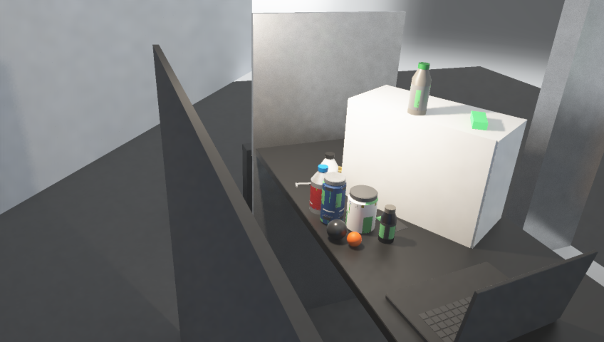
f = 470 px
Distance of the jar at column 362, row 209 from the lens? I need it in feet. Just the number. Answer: 4.2
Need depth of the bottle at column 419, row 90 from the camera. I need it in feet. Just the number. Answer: 4.2
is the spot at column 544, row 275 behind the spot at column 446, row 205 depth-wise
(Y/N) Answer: N
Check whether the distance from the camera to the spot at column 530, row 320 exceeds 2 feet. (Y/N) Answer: Y
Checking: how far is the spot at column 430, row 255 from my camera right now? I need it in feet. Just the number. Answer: 4.1
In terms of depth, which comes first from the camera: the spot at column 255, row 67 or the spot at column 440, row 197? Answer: spot at column 440, row 197
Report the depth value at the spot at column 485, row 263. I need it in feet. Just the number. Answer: 4.0
